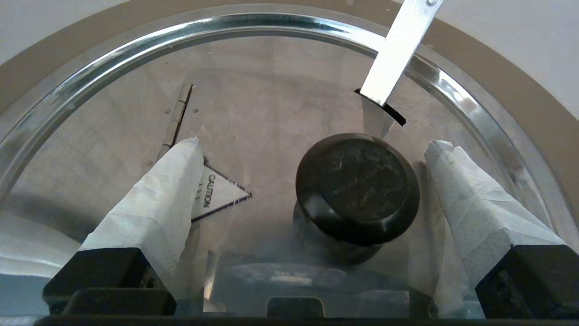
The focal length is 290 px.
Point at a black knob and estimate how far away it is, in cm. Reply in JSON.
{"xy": [358, 185], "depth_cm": 10.2}
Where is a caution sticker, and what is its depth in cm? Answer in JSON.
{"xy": [217, 195], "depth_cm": 12.3}
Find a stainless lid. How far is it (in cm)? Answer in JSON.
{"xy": [253, 109], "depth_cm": 14.7}
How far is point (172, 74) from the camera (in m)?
0.157
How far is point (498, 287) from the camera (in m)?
0.066
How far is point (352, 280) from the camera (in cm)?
11.0
